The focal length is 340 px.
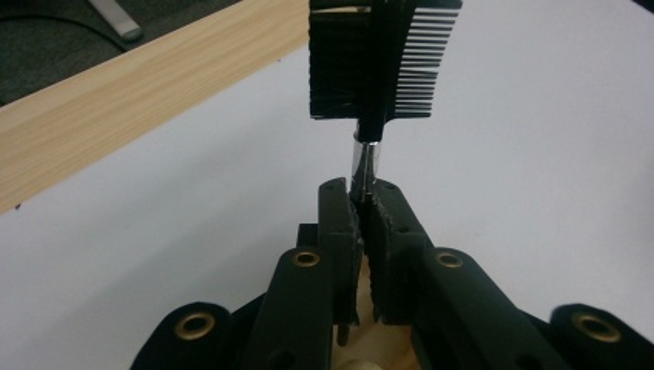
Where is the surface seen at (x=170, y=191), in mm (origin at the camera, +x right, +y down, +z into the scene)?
(-102, 4, 216)

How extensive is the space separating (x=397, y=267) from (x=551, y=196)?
234 mm

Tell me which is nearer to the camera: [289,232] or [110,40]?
[289,232]

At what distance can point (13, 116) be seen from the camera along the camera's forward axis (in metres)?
0.243

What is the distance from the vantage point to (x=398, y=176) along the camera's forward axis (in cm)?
24.5

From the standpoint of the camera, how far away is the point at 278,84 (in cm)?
26.6

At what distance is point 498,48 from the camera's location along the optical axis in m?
0.322

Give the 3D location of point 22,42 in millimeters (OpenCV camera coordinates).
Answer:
(-929, -436, 1016)

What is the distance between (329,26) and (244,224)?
0.159m

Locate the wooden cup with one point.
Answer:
(386, 359)

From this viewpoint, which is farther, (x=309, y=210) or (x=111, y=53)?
(x=111, y=53)

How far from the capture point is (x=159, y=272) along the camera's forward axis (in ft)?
0.640

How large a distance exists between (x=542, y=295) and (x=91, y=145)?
331 mm

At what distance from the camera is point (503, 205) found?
246 mm

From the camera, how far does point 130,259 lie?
196 millimetres

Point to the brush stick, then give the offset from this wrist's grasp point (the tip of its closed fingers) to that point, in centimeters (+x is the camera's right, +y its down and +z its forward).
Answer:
[360, 164], offset (0.0, -1.3, -1.8)

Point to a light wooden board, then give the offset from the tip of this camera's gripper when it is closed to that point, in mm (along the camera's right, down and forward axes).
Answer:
(147, 85), offset (-156, -89, 157)

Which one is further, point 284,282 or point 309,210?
point 309,210

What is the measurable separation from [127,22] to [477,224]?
1.258 meters

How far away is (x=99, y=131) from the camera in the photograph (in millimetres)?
248
